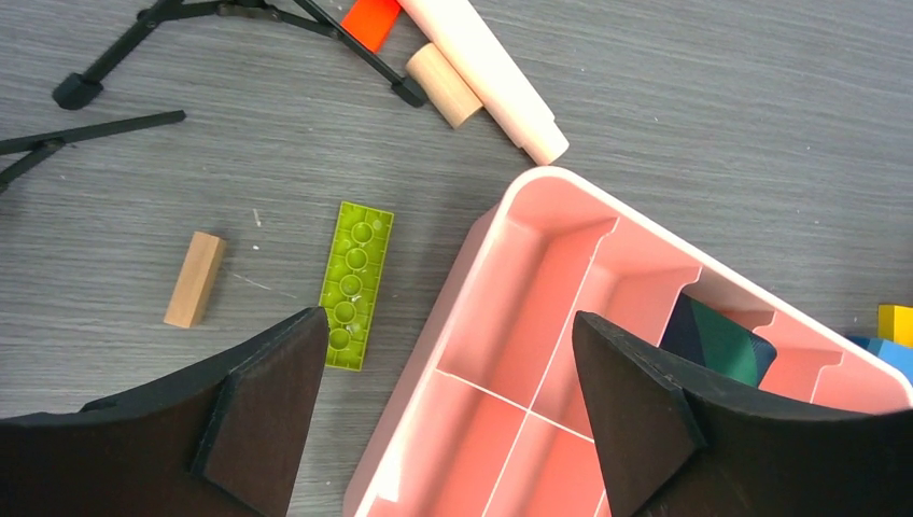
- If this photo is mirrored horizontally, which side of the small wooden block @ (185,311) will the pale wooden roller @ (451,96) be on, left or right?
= left
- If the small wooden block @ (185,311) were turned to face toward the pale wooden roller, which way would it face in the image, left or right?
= right
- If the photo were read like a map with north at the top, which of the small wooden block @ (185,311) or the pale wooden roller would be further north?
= the pale wooden roller
